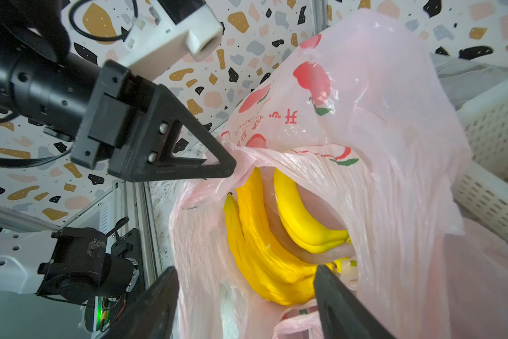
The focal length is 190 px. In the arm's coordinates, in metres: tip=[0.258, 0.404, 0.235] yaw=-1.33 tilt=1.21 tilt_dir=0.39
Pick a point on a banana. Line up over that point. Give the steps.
Banana: pixel (311, 235)
Where the gripper would land: (310, 318)
Gap right in the image ≈ 0.025 m
Gap up in the image ≈ 0.080 m
Image right, in the arm's axes = (cos(yaw), sin(yaw)) = (cos(-1.33), sin(-1.33)) = (0.238, -0.971)
Image up, in the arm's axes = (-sin(yaw), cos(yaw)) = (0.971, 0.238)
Move = gap right × image right + gap up × image up = 0.025 × (0.238, -0.971) + 0.080 × (0.971, 0.238) = (0.084, -0.005) m
New position = tip + move = (0.258, 0.404) + (0.084, -0.005) = (0.342, 0.399) m
Length of the move = √(0.084² + (-0.005)²) = 0.084 m
Already lined up (within 0.02 m)? 0.084 ≥ 0.02, so no
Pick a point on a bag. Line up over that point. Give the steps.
Bag: pixel (330, 89)
Where the gripper would land: (310, 318)
Gap right in the image ≈ 0.085 m
Gap up in the image ≈ 0.185 m
Image right, in the arm's axes = (cos(yaw), sin(yaw)) = (cos(-1.33), sin(-1.33)) = (0.238, -0.971)
Image up, in the arm's axes = (-sin(yaw), cos(yaw)) = (0.971, 0.238)
Move = gap right × image right + gap up × image up = 0.085 × (0.238, -0.971) + 0.185 × (0.971, 0.238) = (0.200, -0.039) m
New position = tip + move = (0.258, 0.404) + (0.200, -0.039) = (0.458, 0.365) m
Length of the move = √(0.200² + (-0.039)²) = 0.204 m
Already lined up (within 0.02 m)? 0.204 ≥ 0.02, so no
